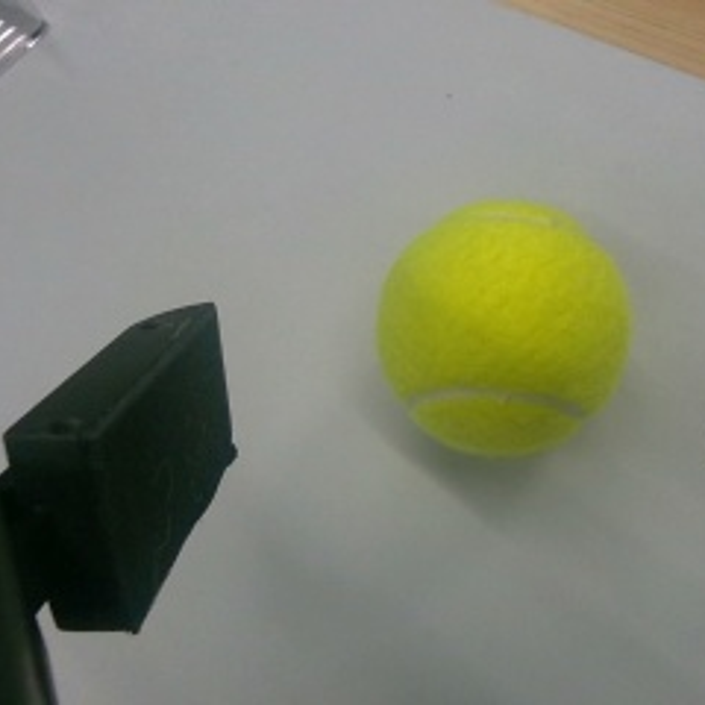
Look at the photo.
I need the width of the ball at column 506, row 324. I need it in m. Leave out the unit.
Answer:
0.062
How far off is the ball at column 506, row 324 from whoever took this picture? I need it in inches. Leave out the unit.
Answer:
5.5
